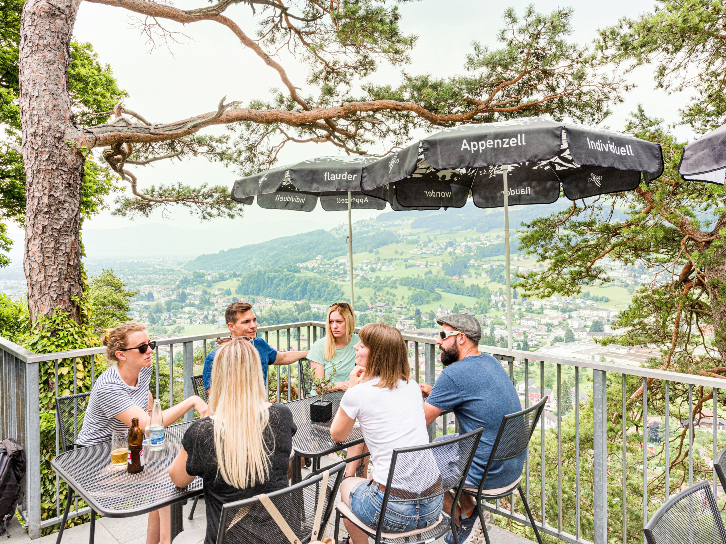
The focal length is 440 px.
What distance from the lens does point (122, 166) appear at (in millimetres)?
8641

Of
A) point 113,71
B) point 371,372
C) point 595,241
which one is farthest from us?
point 113,71

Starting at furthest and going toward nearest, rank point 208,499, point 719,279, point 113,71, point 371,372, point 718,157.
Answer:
point 113,71
point 719,279
point 718,157
point 371,372
point 208,499

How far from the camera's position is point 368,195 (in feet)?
15.5

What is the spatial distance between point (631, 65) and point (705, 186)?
252 cm

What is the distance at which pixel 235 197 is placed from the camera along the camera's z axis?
4402 millimetres

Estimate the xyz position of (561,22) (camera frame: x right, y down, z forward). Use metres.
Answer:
(3.55, -4.45, 7.79)

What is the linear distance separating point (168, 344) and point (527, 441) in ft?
8.91

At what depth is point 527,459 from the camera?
9.18 ft

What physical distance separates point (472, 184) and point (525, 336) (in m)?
10.1

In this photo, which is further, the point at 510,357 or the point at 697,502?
the point at 510,357

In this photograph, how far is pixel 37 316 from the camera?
4.84m

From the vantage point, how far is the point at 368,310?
21.5 m

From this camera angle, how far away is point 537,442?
11398mm

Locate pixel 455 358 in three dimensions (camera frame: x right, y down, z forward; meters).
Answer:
(0.55, 0.51, 2.58)

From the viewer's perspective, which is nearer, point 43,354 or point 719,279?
point 43,354

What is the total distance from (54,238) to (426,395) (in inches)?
184

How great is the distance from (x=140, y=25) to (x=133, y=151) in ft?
8.99

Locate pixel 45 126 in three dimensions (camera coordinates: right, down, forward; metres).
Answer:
(-3.72, -1.71, 5.12)

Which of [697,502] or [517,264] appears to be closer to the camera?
[697,502]

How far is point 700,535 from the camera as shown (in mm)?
1187

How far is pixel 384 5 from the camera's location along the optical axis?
7.57 m

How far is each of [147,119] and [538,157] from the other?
7197 millimetres
